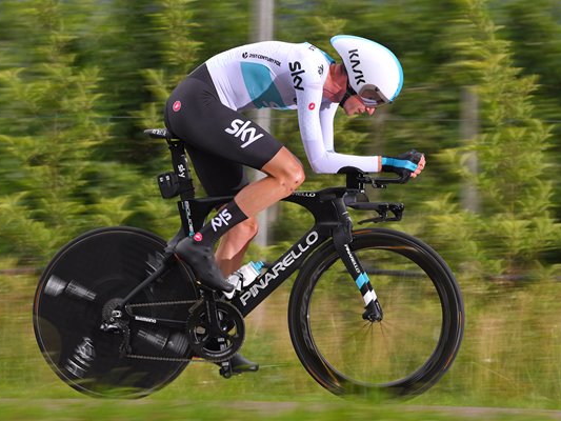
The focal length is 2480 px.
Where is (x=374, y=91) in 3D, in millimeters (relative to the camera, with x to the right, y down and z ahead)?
(433, -552, 11440)

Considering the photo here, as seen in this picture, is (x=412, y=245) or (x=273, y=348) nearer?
(x=412, y=245)

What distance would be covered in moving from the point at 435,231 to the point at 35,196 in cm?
277

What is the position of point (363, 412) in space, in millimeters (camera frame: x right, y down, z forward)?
(348, 843, 10361)

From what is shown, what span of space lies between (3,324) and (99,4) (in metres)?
3.70

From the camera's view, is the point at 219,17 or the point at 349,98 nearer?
the point at 349,98

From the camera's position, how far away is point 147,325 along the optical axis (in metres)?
12.1

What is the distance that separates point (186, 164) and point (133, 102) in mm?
5719

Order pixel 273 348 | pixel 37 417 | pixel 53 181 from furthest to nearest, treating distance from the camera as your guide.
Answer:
pixel 53 181, pixel 273 348, pixel 37 417

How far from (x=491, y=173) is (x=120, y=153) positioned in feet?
8.97

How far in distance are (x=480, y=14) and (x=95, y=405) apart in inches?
257

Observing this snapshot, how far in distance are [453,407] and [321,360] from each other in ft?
2.80

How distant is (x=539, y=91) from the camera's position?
1699 centimetres

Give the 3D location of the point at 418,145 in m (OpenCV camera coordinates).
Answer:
(0.95, -0.44, 17.00)

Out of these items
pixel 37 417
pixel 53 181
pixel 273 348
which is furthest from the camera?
pixel 53 181

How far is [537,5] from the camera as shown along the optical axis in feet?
56.2

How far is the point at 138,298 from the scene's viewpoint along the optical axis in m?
12.2

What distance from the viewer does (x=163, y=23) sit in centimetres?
1720

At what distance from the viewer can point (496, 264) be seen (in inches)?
625

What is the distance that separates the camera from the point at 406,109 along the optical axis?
1711 cm

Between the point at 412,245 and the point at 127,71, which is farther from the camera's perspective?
the point at 127,71

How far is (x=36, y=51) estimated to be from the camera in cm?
1724

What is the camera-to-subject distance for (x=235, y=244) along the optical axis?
12288 mm
